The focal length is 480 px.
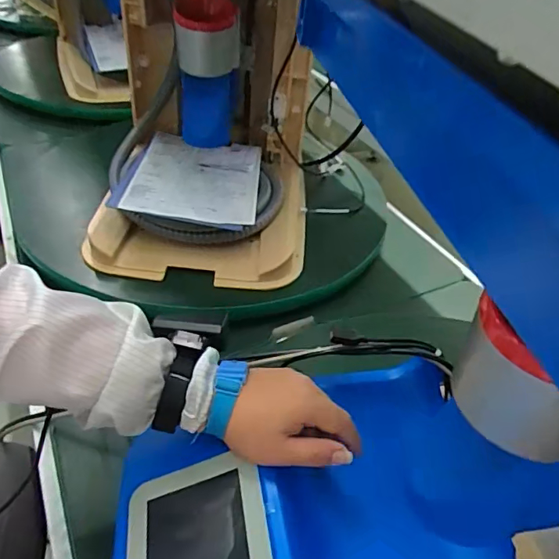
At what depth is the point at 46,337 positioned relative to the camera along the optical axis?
36.8 centimetres

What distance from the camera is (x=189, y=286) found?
748 mm

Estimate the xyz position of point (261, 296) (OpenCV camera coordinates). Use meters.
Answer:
(-0.027, 0.026, 0.748)

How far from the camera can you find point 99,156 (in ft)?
3.576

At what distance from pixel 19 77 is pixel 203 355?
4.792ft

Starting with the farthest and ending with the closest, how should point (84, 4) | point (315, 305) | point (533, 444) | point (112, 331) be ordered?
point (84, 4) → point (315, 305) → point (112, 331) → point (533, 444)

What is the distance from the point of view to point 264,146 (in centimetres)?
95.1

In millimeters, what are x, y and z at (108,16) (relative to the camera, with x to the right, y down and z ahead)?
(-453, -697, 1279)

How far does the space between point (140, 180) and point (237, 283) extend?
23.8 centimetres

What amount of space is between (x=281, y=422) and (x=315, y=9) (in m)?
0.305

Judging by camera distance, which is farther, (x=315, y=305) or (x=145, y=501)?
(x=315, y=305)

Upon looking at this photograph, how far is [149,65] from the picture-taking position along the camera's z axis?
868 mm

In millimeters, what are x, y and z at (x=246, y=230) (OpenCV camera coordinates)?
(-53, -78, 768)

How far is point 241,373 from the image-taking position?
0.433m

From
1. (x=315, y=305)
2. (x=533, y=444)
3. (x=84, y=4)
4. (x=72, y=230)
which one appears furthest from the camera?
(x=84, y=4)

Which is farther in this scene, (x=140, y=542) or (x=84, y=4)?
(x=84, y=4)

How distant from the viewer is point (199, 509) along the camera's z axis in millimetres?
584

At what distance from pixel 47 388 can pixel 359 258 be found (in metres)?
0.563

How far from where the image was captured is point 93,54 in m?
1.261

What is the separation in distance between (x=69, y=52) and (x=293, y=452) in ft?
4.396

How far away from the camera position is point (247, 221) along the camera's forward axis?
2.453ft

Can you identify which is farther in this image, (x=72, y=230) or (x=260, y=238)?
(x=72, y=230)

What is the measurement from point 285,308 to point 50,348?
429 millimetres
